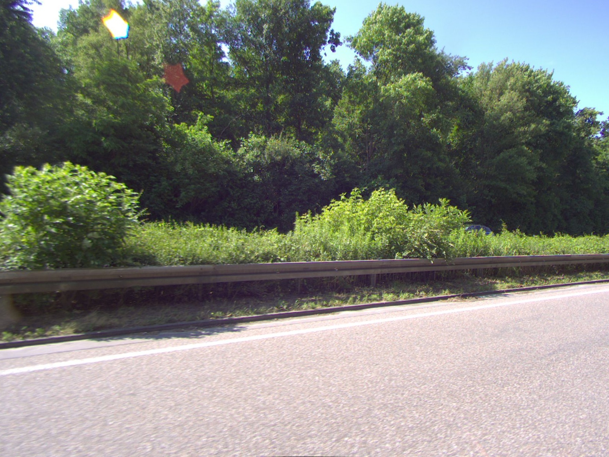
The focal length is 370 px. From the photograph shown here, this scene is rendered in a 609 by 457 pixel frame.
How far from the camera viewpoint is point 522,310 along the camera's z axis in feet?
23.0

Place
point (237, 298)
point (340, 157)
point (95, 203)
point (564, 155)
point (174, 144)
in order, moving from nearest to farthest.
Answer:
point (95, 203) → point (237, 298) → point (174, 144) → point (340, 157) → point (564, 155)

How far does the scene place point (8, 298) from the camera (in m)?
5.16

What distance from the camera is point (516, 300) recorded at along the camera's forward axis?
26.8 feet

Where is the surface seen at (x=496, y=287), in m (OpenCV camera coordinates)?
(4.95, 1.46, 9.61)

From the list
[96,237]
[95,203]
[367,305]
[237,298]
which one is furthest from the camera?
[367,305]

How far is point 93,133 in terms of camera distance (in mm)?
20043

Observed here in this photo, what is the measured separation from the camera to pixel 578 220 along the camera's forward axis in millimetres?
47099

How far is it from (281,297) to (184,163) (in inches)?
644

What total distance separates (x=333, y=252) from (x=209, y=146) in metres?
16.9

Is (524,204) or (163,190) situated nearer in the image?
(163,190)

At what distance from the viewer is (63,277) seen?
17.6 ft

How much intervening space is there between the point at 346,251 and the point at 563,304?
4.66 meters

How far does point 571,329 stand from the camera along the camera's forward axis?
585 cm

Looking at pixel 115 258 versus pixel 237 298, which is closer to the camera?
pixel 115 258

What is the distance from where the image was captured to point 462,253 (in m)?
10.7

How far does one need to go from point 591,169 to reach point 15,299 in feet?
223

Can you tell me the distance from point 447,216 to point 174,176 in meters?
16.4

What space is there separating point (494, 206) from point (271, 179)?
26149 millimetres

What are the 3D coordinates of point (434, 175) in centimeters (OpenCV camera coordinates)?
(1271, -499, 3666)

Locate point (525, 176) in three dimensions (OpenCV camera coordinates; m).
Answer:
(22.84, -5.19, 38.58)

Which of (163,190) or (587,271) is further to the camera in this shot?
(163,190)

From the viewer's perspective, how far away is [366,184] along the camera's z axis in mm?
29833
